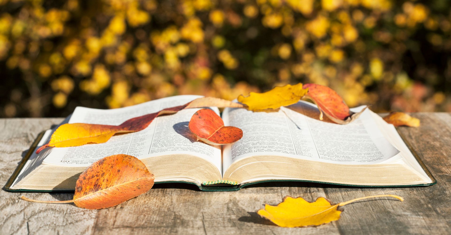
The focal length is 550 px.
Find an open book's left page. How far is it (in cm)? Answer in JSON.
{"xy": [140, 141], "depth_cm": 45.6}
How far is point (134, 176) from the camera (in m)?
0.413
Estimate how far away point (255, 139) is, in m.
0.453
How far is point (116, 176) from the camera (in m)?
0.414
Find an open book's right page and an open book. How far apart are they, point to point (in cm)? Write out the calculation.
Open book's right page: pixel (306, 136), depth ≈ 46.9 cm
Open book: pixel (242, 158), depth ≈ 42.9 cm
Offset in the image plane ≈ 5.8 cm
Depth offset = 46.9 - 42.9 = 4.0 cm
Straight-line distance = sqrt(offset in the image plane^2 + depth offset^2) = sqrt(5.8^2 + 4.0^2) = 7.0 cm
